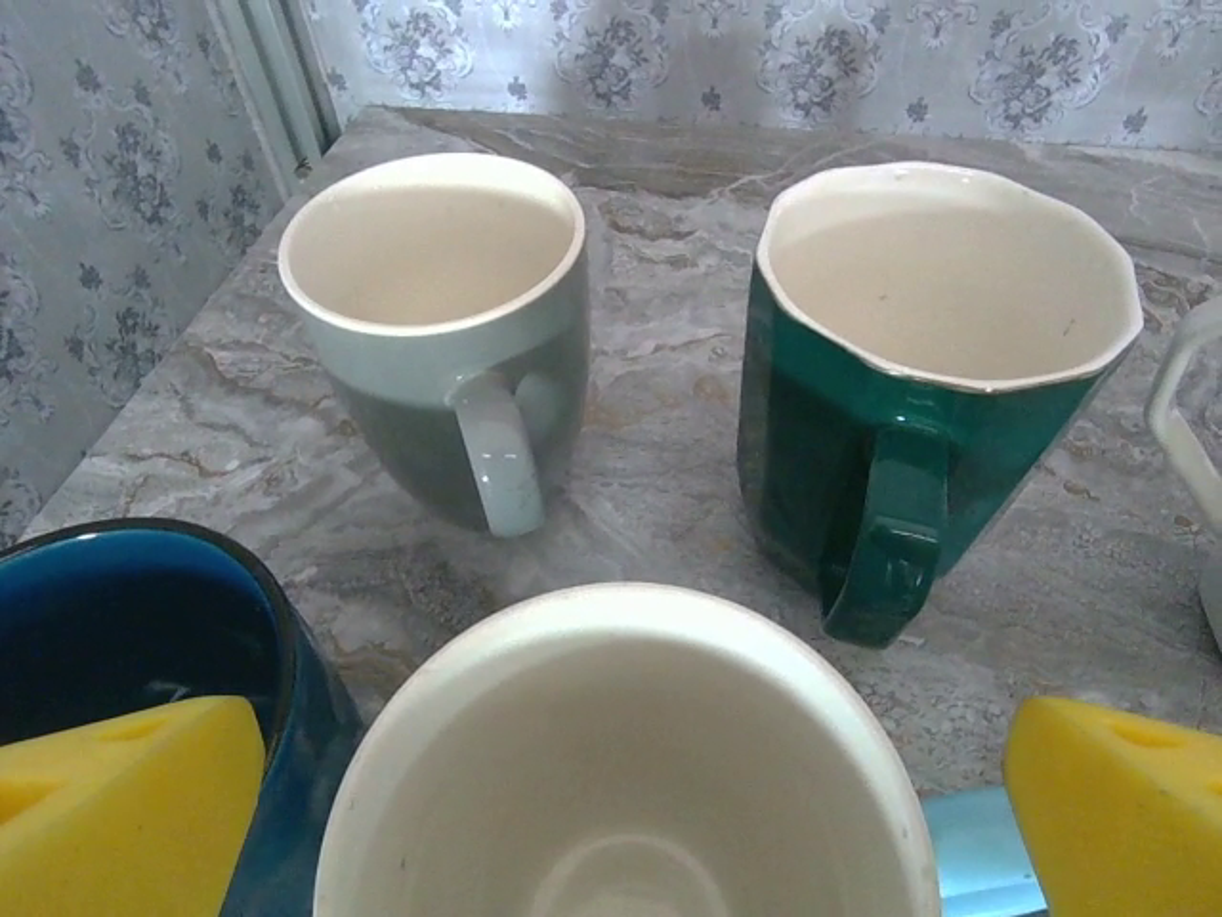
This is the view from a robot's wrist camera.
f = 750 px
Scanning the photo bottom row first and moving up, which gets encountered earlier, the sage mug near (449, 325) or the dark blue mug near (134, 612)? the dark blue mug
After mirroring the image horizontally, which of the two has the larger x coordinate, the dark blue mug near (134, 612) or the sage mug near (449, 325)? the dark blue mug
Trimming a strip off just one side edge, which side, right or left, would you crop to cut out the dark green mug near (936, 383) but keep the dark blue mug near (134, 612)? right
